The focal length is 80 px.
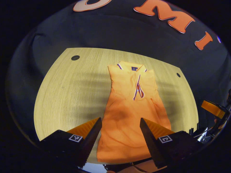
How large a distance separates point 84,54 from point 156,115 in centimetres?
58.8

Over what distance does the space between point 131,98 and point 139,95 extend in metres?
0.048

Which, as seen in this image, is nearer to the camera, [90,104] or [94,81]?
[90,104]

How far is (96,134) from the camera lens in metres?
0.105

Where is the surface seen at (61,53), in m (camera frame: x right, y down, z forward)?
(-0.463, -0.315, 0.469)

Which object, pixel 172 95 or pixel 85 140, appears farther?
pixel 172 95

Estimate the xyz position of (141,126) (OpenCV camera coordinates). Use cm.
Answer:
(5.0, 8.8, 12.6)

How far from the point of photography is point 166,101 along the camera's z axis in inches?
13.88

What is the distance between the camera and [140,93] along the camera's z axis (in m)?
0.351

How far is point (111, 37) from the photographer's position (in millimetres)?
380

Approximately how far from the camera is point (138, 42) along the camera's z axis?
404 mm

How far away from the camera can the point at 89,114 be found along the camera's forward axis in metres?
0.266

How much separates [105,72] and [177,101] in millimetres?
489

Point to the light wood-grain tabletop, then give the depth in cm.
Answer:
[68, 91], 30.5 cm

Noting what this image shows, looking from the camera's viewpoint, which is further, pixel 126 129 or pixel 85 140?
pixel 126 129

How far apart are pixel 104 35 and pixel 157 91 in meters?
0.495

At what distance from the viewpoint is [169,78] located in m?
0.465

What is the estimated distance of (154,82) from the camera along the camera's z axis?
0.399 meters
